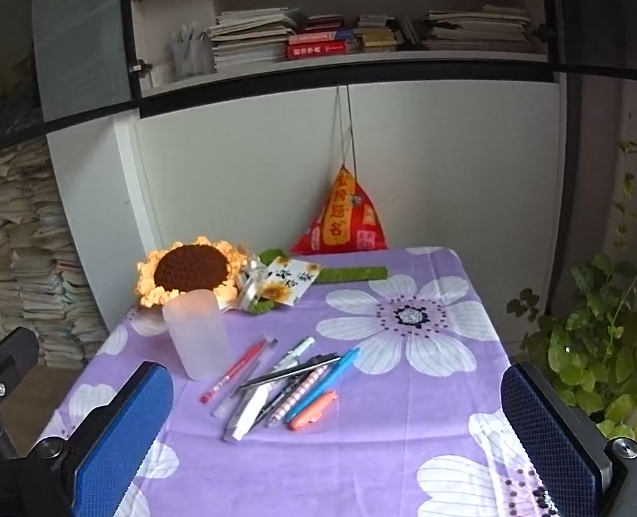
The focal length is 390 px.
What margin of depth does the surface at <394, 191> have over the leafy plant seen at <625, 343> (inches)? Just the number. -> 14.8
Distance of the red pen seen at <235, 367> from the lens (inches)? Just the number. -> 18.9
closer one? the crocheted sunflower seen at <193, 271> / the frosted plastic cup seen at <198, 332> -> frosted plastic cup
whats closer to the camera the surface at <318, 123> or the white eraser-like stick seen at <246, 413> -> white eraser-like stick seen at <246, 413>
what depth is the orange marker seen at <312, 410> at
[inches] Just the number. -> 15.6
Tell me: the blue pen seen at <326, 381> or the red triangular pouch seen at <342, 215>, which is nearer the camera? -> blue pen
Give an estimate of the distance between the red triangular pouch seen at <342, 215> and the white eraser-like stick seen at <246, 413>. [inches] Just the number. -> 19.3
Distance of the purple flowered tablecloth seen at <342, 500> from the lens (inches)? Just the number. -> 11.8
